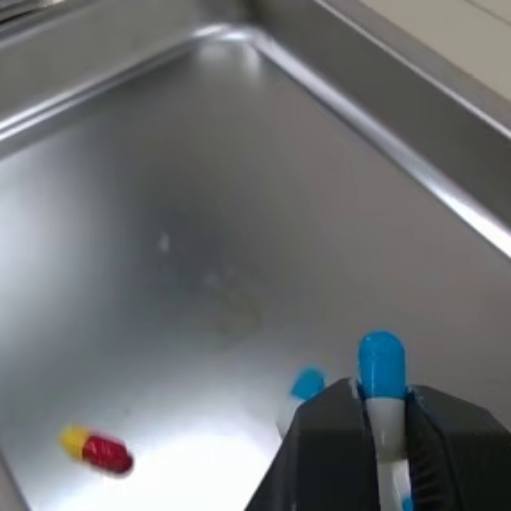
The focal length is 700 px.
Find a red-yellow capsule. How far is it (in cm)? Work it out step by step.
Position in the image: (88, 447)
Edges: (59, 437), (133, 463)
Size in pixels = √((133 − 59)² + (463 − 437)²) = 78 px
Physical size ≈ 2.1 cm
Depth = focal length × physical size / size in pixels = 700 × 2.1 / 78 = 18.8 cm
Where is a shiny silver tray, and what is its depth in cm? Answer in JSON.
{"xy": [9, 297], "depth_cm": 21.9}
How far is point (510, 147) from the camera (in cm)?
21.5
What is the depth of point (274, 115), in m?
0.27
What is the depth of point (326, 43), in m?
0.27
